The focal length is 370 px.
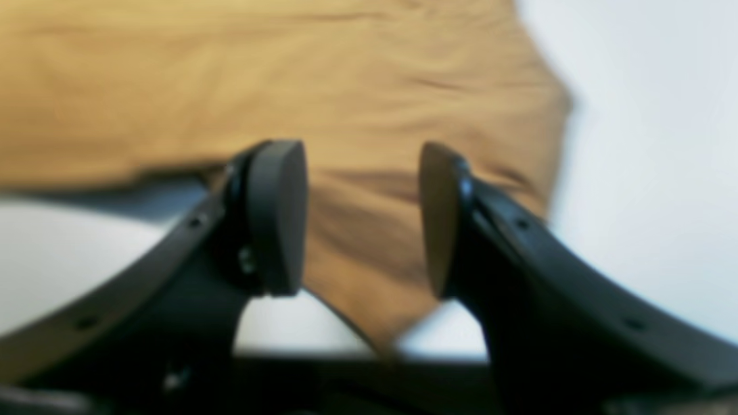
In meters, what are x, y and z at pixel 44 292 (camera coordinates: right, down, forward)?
(-0.190, 0.050, 0.211)

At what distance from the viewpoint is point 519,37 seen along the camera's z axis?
1.034ft

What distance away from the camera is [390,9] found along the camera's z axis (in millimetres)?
335

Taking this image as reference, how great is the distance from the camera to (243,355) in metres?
0.185

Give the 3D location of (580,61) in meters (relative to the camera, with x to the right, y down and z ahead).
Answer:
(0.172, -0.119, 0.302)

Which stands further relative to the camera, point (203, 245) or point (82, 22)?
point (82, 22)

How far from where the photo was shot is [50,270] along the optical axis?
217 mm

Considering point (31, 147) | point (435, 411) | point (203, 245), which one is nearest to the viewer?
point (203, 245)

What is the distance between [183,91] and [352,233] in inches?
7.23

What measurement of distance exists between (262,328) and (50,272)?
140mm

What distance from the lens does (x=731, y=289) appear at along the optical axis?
0.667 ft

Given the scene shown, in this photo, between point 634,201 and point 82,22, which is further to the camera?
point 82,22

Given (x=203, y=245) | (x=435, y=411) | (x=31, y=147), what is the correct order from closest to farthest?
(x=203, y=245)
(x=435, y=411)
(x=31, y=147)

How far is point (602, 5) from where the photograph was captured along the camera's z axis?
13.54 inches

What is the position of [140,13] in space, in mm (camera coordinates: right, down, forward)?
(-215, -183, 333)

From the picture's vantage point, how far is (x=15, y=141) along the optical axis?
0.262m

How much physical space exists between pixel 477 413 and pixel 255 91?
0.248 m

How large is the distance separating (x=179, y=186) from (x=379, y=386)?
0.170 metres

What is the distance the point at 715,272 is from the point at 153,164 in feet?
1.123

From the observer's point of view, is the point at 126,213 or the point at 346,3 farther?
the point at 346,3

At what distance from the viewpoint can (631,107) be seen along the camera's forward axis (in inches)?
10.78

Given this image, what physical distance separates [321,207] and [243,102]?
0.390 feet

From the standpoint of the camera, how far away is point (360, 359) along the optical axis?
18.5 centimetres
